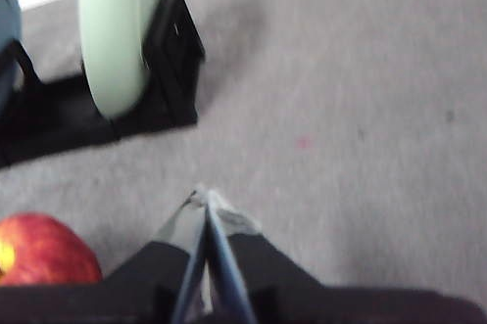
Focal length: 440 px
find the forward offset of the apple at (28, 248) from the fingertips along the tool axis 6 centimeters
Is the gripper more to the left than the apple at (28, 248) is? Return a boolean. false
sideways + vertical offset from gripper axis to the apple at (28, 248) left: 9 centimeters; down: 7 centimeters
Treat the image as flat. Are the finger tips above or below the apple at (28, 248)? above
